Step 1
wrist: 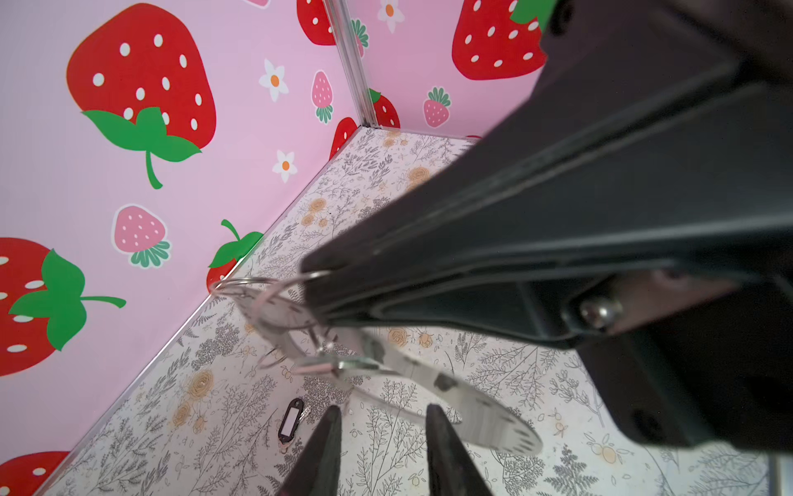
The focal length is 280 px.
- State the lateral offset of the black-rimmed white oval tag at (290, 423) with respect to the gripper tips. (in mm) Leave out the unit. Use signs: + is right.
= -119
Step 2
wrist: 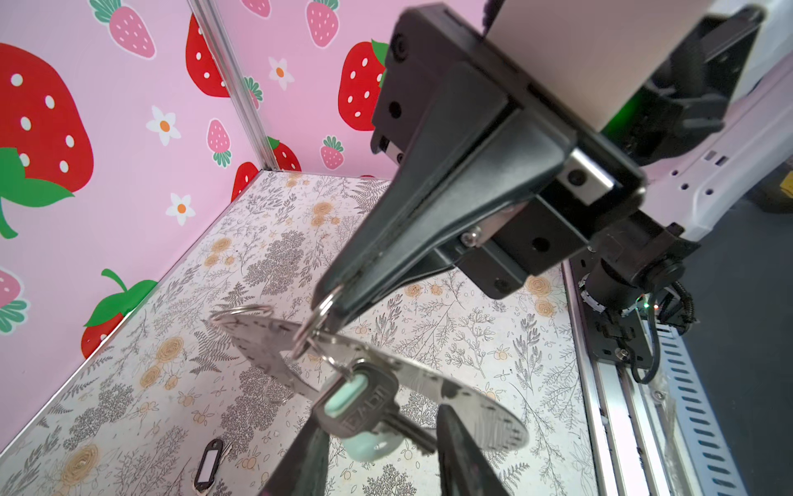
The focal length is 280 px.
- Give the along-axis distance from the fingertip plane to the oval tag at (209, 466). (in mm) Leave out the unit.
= 134
